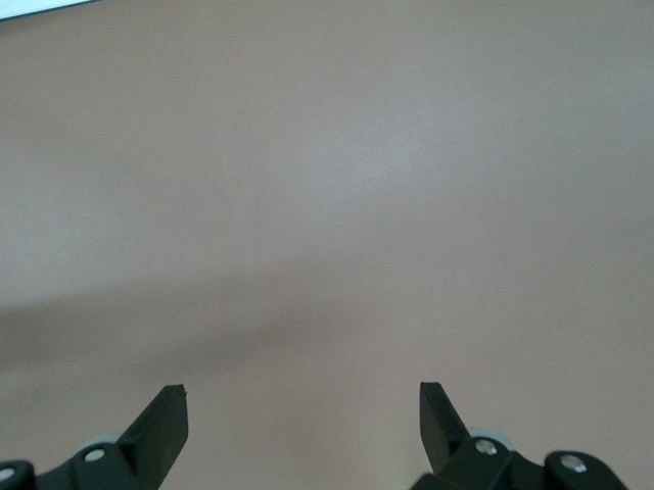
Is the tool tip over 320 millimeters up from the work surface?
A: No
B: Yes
B: Yes

